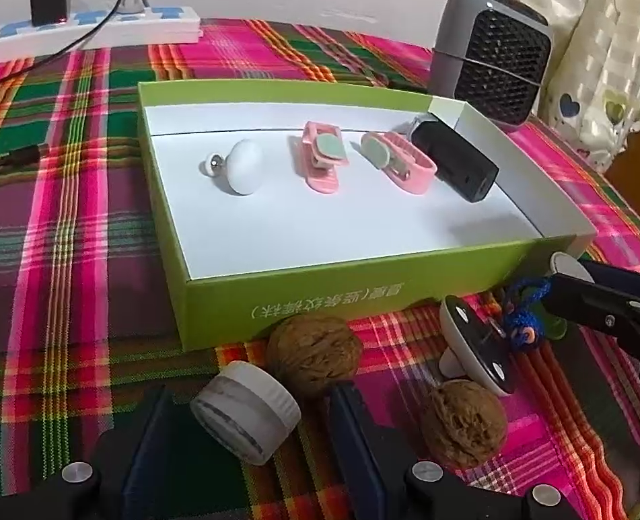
nearer of point <149, 495> and point <538, 190> = Point <149, 495>.
farther from viewpoint point <184, 498> vs point <180, 186> = Point <180, 186>.
camera-to-point <154, 182> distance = 152 mm.
camera depth of point <566, 288> = 160 mm.
point <363, 385> depth (from camera) = 141 mm.
measured distance point <363, 385> to point <566, 288> = 102 mm.
est. distance point <538, 190> to point <149, 495> = 273 mm.
